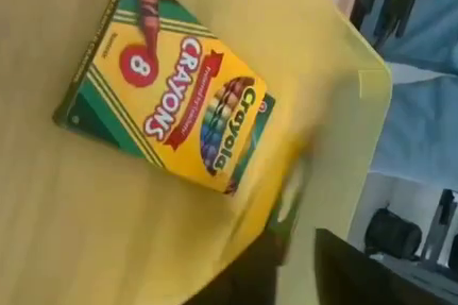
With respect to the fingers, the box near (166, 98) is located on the left.
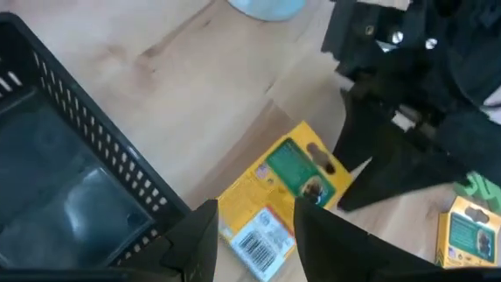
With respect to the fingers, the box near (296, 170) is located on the right.
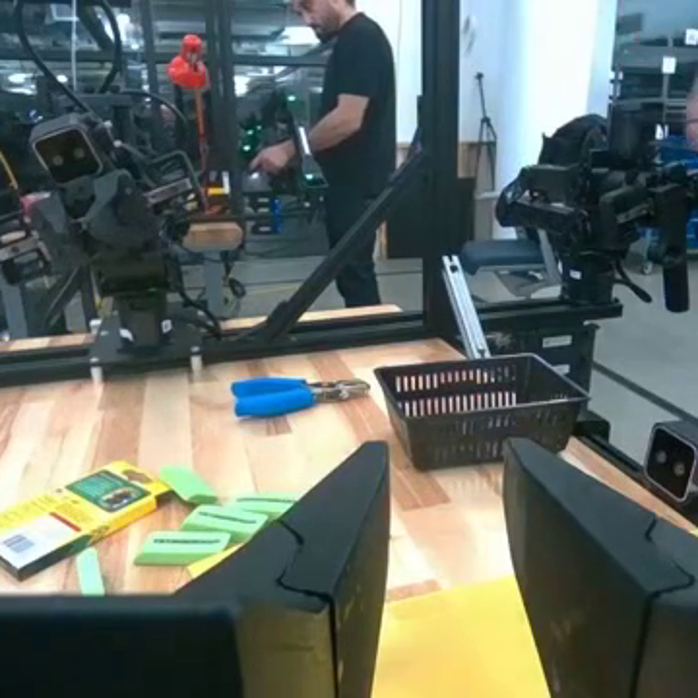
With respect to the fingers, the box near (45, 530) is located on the left.
